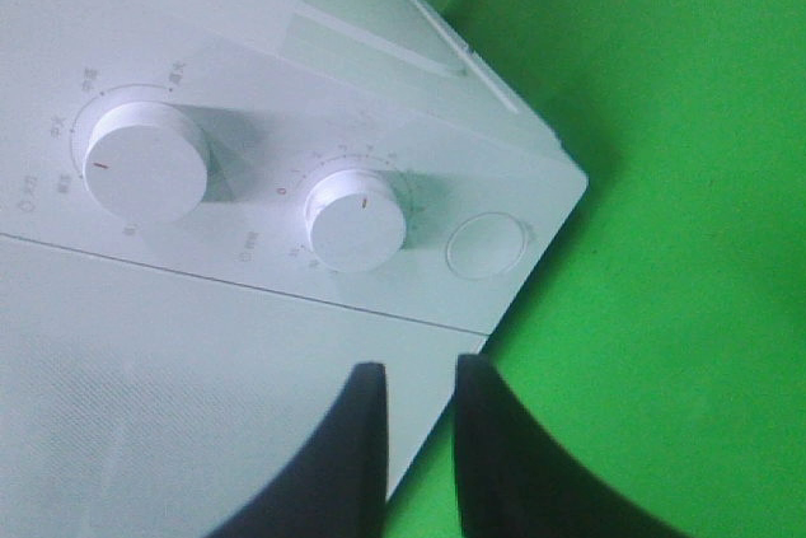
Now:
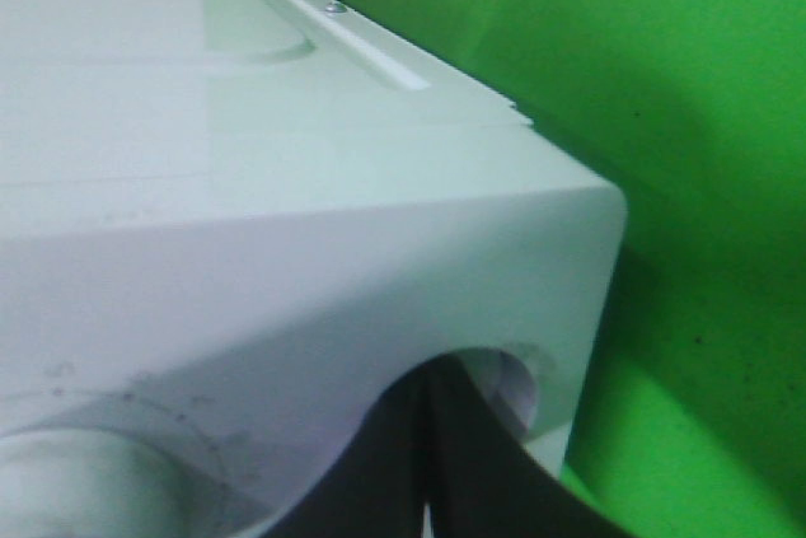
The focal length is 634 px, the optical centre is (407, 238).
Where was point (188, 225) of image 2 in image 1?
[452, 127]
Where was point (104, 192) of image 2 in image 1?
[426, 105]
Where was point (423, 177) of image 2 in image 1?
[519, 144]
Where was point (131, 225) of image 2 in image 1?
[438, 120]
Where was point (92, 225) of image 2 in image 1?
[429, 115]
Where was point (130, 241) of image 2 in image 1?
[435, 124]
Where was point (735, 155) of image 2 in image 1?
[632, 182]
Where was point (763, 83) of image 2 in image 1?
[650, 159]
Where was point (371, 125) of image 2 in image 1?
[499, 117]
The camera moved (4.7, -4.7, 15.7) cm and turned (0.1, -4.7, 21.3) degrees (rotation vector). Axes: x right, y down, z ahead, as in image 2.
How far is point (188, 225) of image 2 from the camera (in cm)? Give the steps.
In image 1: (452, 127)
Lens distortion: small
Corrected for the turn = (452, 127) rotated by (-0.1, 4.7, -21.3) degrees = (460, 109)
Shift in x = 460 - 188 = 272 px
Pixels from centre = 460 - 407 = 53 px
Depth = (focal length · move right - pixels from centre · move ahead) / shift = (634 · 4.7 - 53 · 15.7) / 272 = (2979.8 - 832.1) / 272 = 2147.7 / 272 = 7.9 cm
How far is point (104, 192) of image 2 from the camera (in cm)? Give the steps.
In image 1: (426, 105)
Lens distortion: small
Corrected for the turn = (426, 105) rotated by (-0.1, 4.7, -21.3) degrees = (427, 98)
Shift in x = 427 - 104 = 323 px
Pixels from centre = 427 - 407 = 20 px
Depth = (focal length · move right - pixels from centre · move ahead) / shift = (634 · 4.7 - 20 · 15.7) / 323 = (2979.8 - 314) / 323 = 2665.8 / 323 = 8.3 cm
